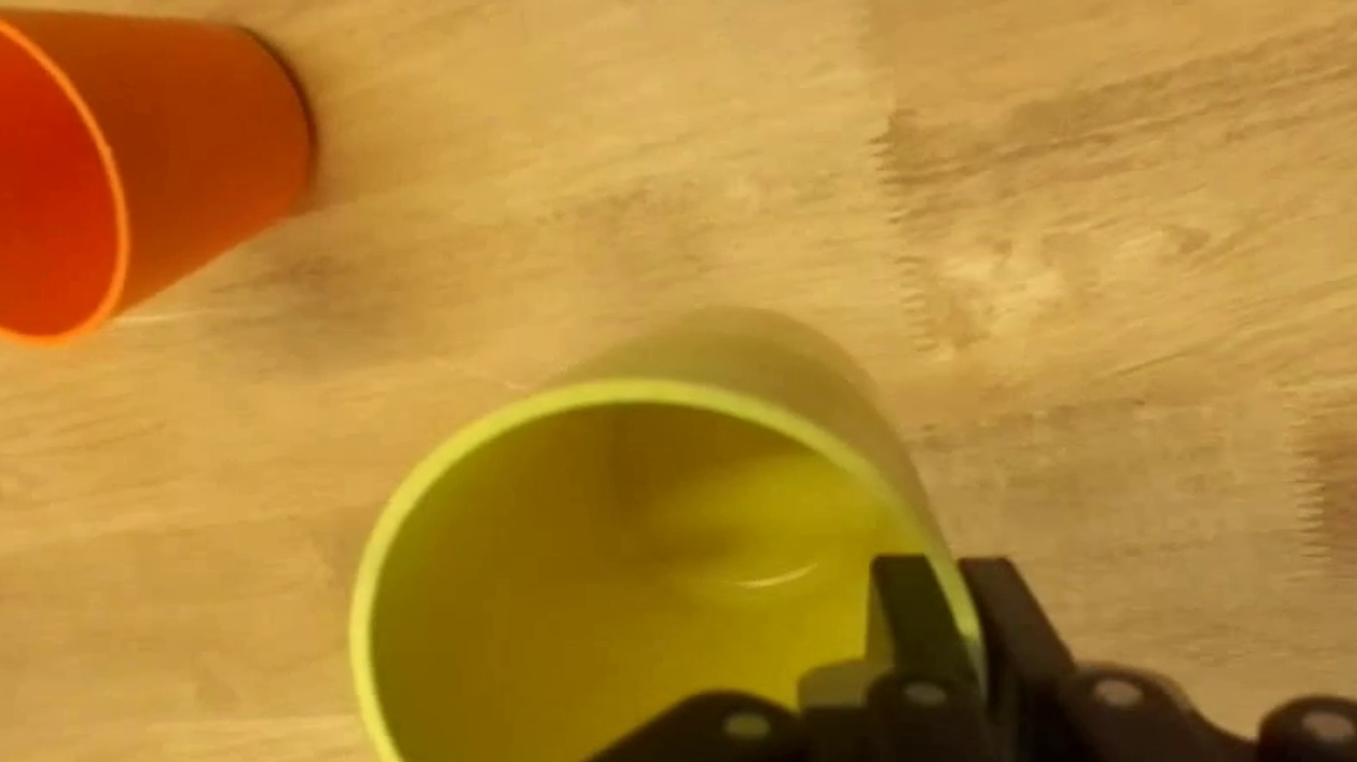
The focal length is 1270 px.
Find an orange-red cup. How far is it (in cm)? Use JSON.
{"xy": [25, 218], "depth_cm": 33.0}
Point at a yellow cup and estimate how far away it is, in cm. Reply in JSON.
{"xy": [630, 537], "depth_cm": 23.9}
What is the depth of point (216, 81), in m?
0.312
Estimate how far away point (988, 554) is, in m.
0.327
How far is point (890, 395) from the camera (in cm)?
31.9
